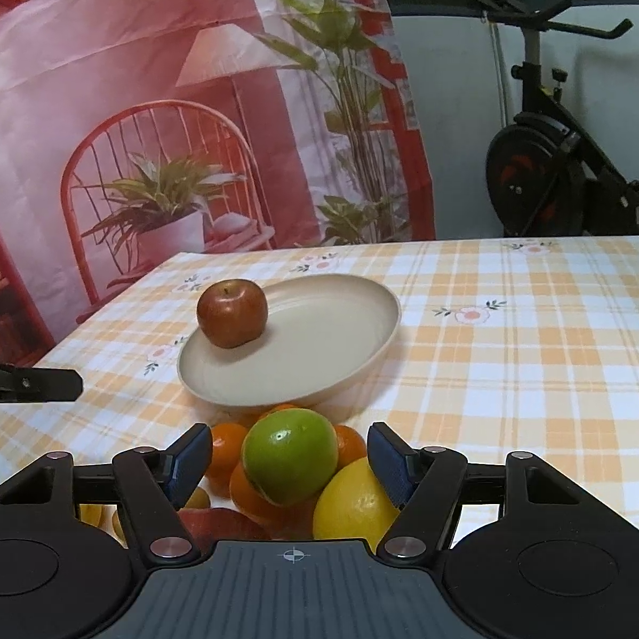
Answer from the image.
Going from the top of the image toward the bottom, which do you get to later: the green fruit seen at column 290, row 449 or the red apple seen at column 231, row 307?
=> the green fruit
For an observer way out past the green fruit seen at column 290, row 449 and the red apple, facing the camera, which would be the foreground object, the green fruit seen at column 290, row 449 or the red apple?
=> the red apple
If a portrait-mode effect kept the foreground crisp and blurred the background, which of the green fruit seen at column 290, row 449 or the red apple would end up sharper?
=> the green fruit
